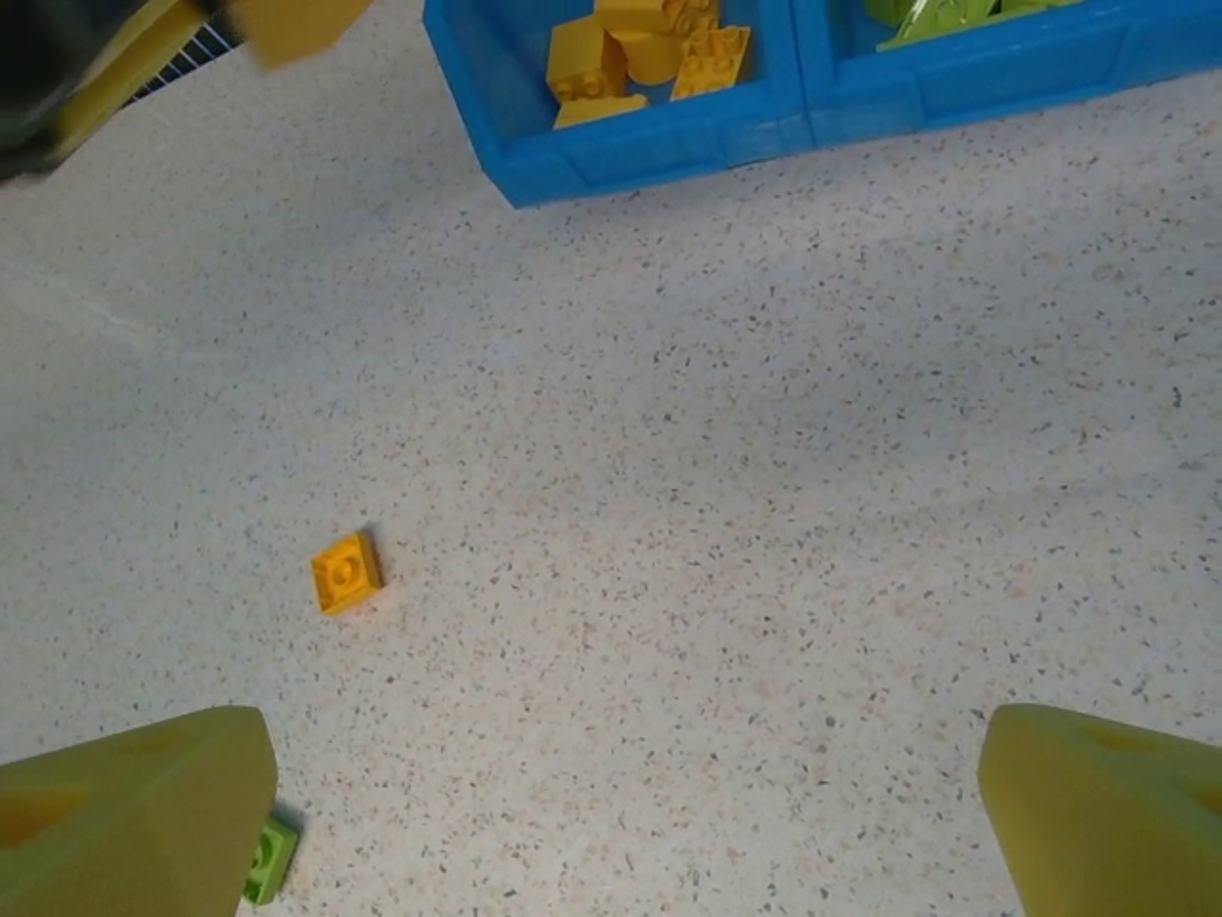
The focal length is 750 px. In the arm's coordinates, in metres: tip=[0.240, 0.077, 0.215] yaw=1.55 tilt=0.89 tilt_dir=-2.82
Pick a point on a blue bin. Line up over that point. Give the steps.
Blue bin: at (825, 90)
Where the gripper would land: (843, 745)
Offset right in the image ≈ 0.030 m (measured parallel to the ground, though from here the point appears left of the landing spot)
Offset up in the image ≈ 0.244 m
Image right, in the arm's axes = (cos(yaw), sin(yaw)) = (cos(1.55), sin(1.55)) = (0.021, 1.000)
Image up, in the arm's axes = (-sin(yaw), cos(yaw)) = (-1.000, 0.021)
Move = offset right × image right + offset up × image up = 0.030 × (0.021, 1.000) + 0.244 × (-1.000, 0.021) = (-0.243, 0.035) m
Target = tip + move = (0.240, 0.077) + (-0.243, 0.035) = (-0.003, 0.112) m
Distance to move = √((-0.243)² + 0.035²) = 0.246 m
Lined up before moving (within 0.02 m)? 0.246 ≥ 0.02, so no
